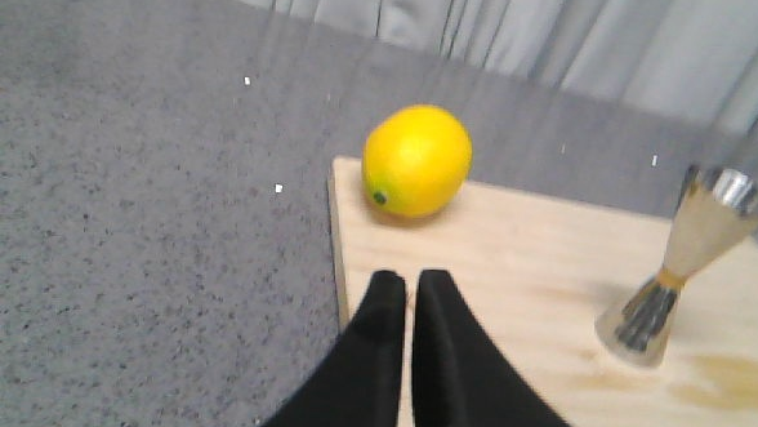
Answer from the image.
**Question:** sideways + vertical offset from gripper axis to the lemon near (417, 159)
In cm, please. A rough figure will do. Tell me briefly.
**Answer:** Shift 1 centimetre to the right and 8 centimetres down.

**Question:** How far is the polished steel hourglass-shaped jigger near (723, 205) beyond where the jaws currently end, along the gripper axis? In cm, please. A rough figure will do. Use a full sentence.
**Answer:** The along-axis distance from the fingertips to the polished steel hourglass-shaped jigger near (723, 205) works out to 18 centimetres.

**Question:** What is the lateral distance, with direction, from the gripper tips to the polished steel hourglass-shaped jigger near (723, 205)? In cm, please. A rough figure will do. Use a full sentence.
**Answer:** For the fingers to line up with the polished steel hourglass-shaped jigger near (723, 205), the hand should shift 15 centimetres to the right.

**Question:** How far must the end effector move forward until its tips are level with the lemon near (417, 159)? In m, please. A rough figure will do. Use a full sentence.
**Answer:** The lemon near (417, 159) lies ahead of the gripper tips, along the gripper axis, by 0.25 metres.

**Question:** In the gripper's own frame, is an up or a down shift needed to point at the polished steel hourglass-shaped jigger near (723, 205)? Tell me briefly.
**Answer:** You'd move down.

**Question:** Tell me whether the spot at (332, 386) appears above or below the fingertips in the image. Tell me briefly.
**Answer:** The spot at (332, 386) appears below the fingertips in the image.

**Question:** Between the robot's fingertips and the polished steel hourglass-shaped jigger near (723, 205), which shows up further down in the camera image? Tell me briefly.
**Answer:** The robot's fingertips are further down in the camera image.

